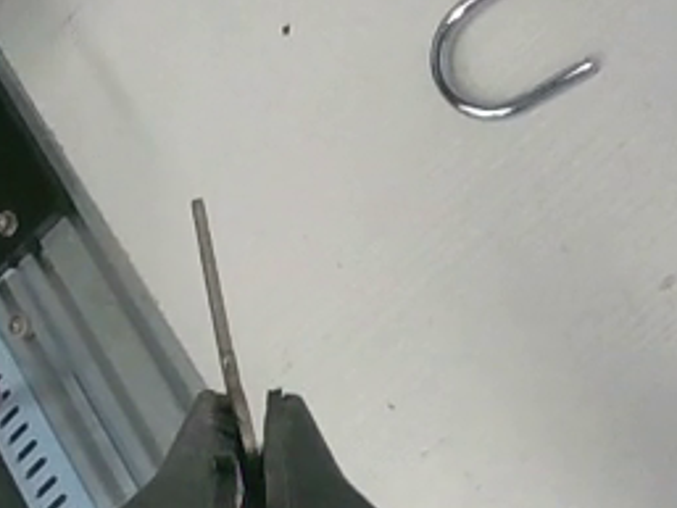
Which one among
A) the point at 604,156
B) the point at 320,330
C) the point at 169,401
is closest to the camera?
the point at 604,156

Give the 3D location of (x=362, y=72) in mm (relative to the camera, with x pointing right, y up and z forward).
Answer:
(10, 81, 465)

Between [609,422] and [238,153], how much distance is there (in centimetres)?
20.9

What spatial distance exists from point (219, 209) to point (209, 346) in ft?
0.21

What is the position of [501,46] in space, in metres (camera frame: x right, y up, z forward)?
(0.067, 0.087, 0.437)

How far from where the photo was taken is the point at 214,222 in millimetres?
490

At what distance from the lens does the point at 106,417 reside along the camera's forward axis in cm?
50.8

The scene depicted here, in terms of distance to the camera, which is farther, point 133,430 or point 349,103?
point 133,430

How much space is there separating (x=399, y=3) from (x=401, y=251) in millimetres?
110

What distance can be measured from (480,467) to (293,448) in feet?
1.04

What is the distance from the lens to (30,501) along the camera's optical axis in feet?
1.72

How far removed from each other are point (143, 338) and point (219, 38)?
15.2 centimetres

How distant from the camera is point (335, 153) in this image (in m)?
0.47

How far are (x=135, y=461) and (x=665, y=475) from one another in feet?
0.81

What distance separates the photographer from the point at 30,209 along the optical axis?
536mm

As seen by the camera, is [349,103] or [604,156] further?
[349,103]

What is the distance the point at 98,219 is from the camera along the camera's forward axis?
524 millimetres

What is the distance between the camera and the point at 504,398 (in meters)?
0.42

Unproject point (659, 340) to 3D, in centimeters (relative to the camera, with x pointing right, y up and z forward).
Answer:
(12.1, -3.3, 39.6)

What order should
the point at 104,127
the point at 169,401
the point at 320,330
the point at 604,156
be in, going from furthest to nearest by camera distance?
1. the point at 104,127
2. the point at 169,401
3. the point at 320,330
4. the point at 604,156

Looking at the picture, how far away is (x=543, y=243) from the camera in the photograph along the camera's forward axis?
420 millimetres

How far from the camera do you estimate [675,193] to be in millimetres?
400
